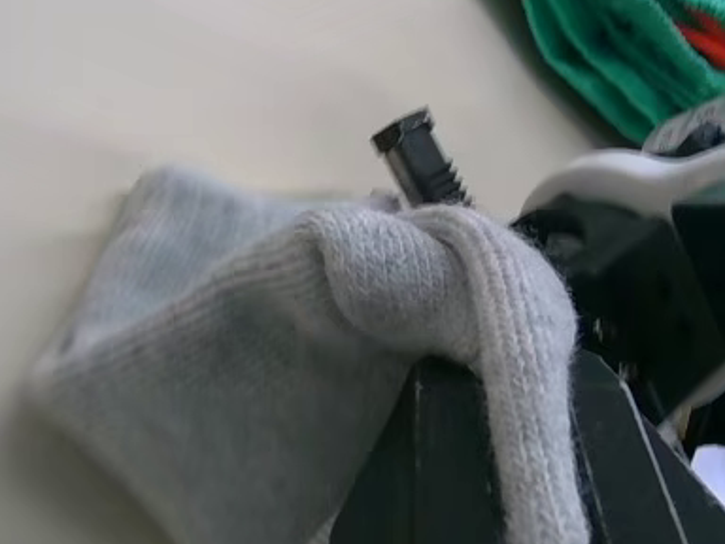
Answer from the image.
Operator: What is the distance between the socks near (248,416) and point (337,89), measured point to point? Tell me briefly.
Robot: Roughly 5.0 inches in a straight line.
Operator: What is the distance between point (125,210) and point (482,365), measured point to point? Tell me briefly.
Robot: Roughly 4.0 inches in a straight line.
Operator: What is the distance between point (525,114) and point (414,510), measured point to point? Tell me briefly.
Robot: Roughly 9.1 inches in a straight line.
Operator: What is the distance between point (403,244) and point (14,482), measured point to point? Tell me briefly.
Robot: Roughly 3.1 inches in a straight line.
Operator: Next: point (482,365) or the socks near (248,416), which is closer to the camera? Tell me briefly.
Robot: point (482,365)
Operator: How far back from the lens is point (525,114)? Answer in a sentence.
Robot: I'd say 10.6 inches.
